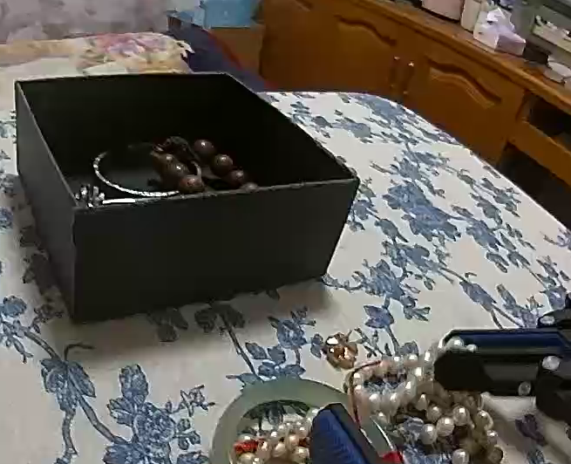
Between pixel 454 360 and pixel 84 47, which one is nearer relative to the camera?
pixel 454 360

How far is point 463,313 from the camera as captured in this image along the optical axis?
0.28 metres

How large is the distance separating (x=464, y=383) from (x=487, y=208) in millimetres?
228

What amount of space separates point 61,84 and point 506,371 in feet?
0.82

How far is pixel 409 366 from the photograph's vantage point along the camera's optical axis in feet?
0.72

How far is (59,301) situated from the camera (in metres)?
0.21

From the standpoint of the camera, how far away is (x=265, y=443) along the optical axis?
0.17 meters

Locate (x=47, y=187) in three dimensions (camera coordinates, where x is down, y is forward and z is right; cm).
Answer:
(-1.9, 20.0, -9.4)

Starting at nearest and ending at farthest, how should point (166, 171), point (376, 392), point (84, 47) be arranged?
1. point (376, 392)
2. point (166, 171)
3. point (84, 47)

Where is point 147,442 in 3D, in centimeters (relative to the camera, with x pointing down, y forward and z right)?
(7.1, 16.6, -4.4)

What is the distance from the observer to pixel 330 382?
21.4 centimetres

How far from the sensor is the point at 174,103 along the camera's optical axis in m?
0.30

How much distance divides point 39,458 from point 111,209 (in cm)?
8.7

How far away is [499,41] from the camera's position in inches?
55.18

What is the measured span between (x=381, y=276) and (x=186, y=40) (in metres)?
1.36

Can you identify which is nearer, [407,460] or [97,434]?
[97,434]

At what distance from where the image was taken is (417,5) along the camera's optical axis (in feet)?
5.78

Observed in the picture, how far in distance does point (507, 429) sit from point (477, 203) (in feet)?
0.70

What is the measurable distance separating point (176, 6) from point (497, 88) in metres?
1.49

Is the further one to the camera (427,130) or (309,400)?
(427,130)

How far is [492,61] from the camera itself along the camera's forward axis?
1322 mm

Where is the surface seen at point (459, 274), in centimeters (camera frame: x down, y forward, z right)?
(2.3, 31.0, 10.6)

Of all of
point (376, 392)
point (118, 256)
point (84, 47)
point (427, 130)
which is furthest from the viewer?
point (84, 47)
